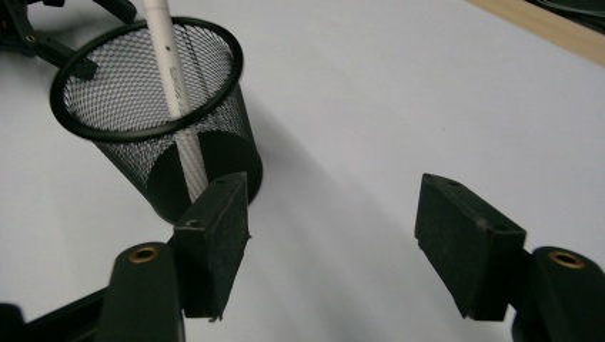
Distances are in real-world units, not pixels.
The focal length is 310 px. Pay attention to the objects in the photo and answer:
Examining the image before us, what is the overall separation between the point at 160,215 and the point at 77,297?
0.214ft

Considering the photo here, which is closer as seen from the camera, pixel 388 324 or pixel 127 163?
pixel 127 163

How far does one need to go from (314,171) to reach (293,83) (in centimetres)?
9.8

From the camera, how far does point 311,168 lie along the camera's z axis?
0.23 metres

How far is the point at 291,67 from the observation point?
0.30 metres

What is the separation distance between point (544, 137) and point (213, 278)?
0.903ft

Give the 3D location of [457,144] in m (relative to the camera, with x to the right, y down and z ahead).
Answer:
(0.121, -0.020, 0.240)

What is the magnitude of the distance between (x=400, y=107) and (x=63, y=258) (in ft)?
0.89

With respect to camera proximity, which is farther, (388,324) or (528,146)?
(528,146)

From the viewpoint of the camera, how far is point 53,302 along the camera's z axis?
0.604ft

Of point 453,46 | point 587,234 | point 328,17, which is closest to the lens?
point 587,234

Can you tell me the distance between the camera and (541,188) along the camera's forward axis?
21.7 centimetres

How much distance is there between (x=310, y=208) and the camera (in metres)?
0.21

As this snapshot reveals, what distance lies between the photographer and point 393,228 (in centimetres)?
20.4

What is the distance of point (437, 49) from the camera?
305 mm

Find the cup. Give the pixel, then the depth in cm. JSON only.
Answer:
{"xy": [153, 107], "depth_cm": 17.0}

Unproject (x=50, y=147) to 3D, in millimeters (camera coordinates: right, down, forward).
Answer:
(-205, -19, 251)

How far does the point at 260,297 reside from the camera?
0.18m
